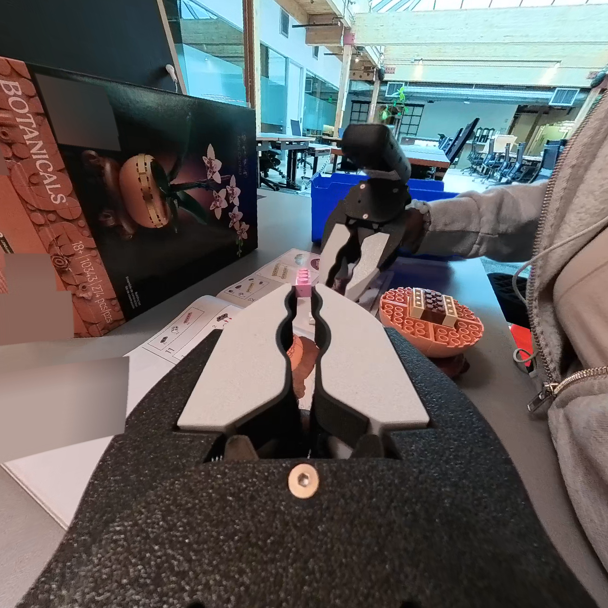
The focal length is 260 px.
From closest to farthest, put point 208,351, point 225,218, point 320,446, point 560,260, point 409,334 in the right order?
1. point 208,351
2. point 320,446
3. point 409,334
4. point 560,260
5. point 225,218

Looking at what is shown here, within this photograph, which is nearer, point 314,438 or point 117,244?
point 314,438

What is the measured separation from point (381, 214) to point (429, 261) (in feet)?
0.719

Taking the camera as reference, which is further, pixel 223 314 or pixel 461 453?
pixel 223 314

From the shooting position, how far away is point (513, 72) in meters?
4.835

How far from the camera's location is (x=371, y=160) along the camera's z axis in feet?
0.783

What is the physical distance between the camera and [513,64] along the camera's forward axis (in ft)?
15.643

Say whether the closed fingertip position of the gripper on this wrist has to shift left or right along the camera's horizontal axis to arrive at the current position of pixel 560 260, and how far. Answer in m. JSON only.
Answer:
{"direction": "right", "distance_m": 0.213}

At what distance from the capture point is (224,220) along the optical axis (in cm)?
33.7

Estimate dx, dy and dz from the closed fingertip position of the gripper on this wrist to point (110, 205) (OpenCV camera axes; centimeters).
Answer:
(-15.8, -7.1, 6.5)

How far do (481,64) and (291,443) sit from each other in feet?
24.466

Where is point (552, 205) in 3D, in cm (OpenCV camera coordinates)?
(22.1, -8.8, 22.7)

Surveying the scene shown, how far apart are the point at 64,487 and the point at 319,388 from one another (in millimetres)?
165

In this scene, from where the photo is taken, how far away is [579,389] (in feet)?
0.507

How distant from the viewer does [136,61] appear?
1.029 ft

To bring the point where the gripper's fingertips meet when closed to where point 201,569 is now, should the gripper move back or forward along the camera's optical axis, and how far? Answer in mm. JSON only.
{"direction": "back", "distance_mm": 104}

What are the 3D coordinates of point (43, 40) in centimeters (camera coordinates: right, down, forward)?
(-24.2, -24.5, 23.7)

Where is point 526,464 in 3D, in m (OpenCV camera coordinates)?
(0.147, 0.106, 0.168)

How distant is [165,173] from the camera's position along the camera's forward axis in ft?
0.795

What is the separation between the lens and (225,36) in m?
4.132

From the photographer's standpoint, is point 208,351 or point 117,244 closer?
point 208,351

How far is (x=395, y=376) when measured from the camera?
2.98 inches

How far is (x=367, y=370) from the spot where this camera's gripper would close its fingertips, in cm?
7.5

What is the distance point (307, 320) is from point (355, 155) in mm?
168

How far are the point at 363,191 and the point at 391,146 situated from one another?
0.233ft

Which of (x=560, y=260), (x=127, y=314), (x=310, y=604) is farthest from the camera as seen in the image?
(x=127, y=314)

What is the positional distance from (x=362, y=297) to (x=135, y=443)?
0.293m
